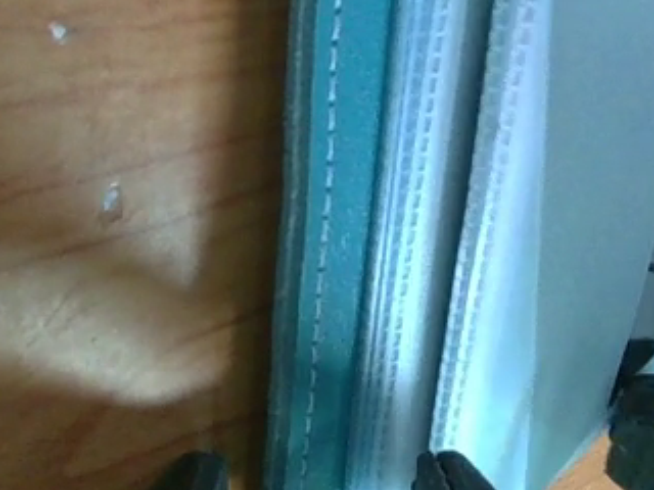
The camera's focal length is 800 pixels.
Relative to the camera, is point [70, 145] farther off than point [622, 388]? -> no
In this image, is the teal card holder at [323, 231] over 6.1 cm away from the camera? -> yes
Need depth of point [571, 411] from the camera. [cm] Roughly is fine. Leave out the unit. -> 12
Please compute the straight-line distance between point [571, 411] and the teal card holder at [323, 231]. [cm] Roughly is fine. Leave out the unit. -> 6
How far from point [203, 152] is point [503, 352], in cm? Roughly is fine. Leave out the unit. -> 4
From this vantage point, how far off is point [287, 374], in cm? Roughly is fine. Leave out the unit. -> 9
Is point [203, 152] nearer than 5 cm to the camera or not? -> no
